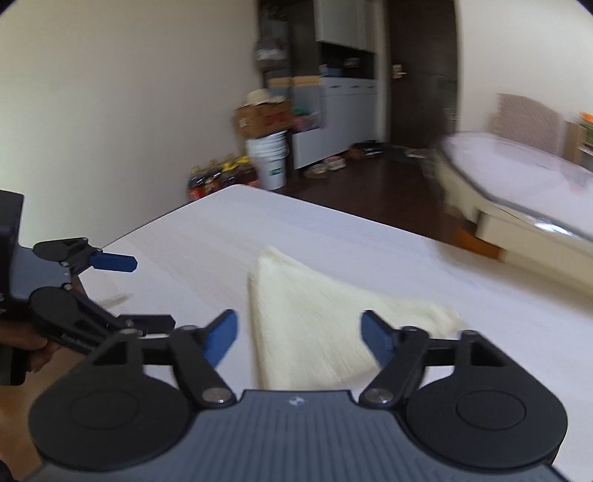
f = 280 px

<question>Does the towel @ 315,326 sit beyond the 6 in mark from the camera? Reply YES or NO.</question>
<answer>YES</answer>
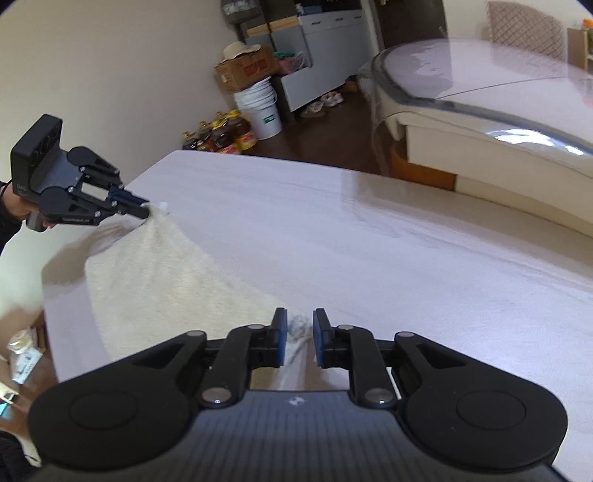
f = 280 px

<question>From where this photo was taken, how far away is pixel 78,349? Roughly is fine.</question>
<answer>about 8 in</answer>
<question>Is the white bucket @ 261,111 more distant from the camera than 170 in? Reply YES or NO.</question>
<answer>NO</answer>
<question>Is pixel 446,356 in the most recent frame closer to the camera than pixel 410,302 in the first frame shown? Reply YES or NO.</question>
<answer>YES</answer>
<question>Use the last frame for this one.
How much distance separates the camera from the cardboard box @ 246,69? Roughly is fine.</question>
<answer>about 64 in</answer>
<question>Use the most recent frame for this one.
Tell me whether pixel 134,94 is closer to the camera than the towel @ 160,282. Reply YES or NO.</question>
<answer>NO</answer>
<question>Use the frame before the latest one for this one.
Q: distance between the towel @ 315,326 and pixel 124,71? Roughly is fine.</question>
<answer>about 74 in</answer>
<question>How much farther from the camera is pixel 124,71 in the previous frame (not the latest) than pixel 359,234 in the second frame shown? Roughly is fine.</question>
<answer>37 in</answer>
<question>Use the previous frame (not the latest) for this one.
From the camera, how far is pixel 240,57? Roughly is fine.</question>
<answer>about 70 in</answer>
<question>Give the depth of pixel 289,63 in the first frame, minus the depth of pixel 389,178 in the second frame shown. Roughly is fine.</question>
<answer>71 in</answer>
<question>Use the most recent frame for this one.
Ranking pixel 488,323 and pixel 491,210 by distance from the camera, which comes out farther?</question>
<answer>pixel 491,210</answer>
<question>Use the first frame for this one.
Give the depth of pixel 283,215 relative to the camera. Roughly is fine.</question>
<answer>about 18 in</answer>
